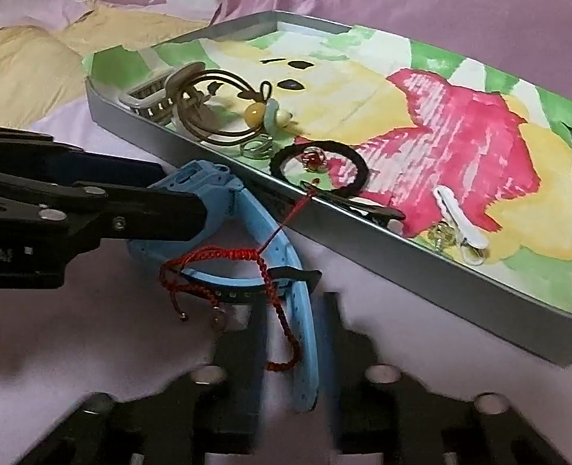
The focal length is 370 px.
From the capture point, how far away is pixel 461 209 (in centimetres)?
19.1

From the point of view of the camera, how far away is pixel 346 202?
0.18m

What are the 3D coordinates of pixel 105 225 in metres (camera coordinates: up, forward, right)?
(0.001, 0.103, -0.056)

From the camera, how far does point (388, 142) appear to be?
233 mm

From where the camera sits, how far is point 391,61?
310mm

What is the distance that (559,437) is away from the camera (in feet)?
0.35

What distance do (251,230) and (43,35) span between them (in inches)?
72.92

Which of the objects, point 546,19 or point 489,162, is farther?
point 546,19

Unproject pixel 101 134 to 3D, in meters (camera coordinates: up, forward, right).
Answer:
(0.069, 0.233, -0.134)

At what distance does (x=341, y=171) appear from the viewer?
0.21 m

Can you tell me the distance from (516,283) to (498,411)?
0.12 meters

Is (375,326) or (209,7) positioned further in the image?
(209,7)

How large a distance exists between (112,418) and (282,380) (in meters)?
0.08

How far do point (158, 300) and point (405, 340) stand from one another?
0.352ft

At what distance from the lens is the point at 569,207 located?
7.77 inches

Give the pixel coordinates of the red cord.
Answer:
(225, 254)

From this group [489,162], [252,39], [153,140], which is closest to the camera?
[153,140]

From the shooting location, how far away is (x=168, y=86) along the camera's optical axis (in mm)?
196
